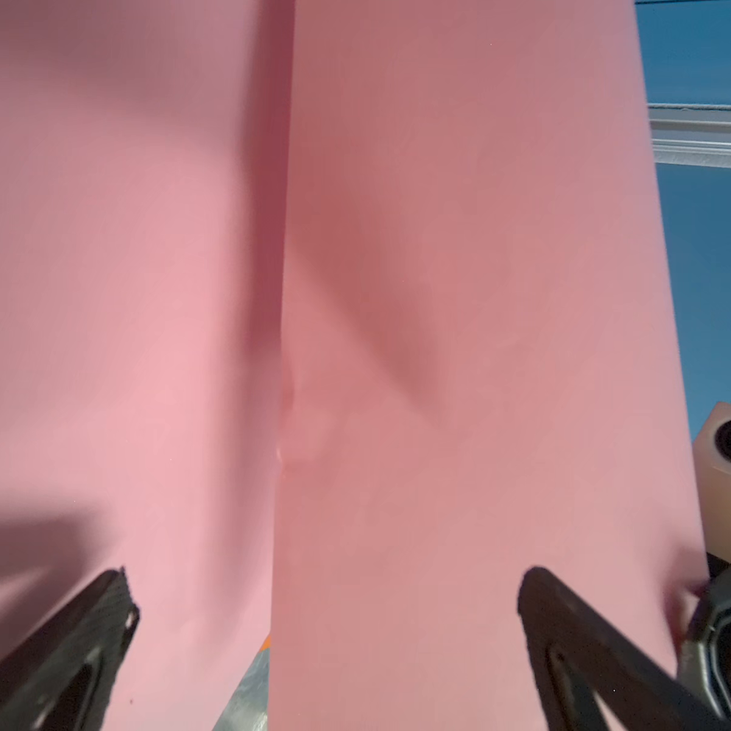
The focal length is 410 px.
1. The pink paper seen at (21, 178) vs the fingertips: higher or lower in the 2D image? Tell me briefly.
The pink paper seen at (21, 178) is higher in the 2D image.
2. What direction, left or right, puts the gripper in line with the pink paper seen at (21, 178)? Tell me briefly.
Pretty sure it's left.
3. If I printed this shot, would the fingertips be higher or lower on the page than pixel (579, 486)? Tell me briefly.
The fingertips are lower in the shot.
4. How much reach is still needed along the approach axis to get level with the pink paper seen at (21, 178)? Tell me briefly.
0.009m along the approach axis.
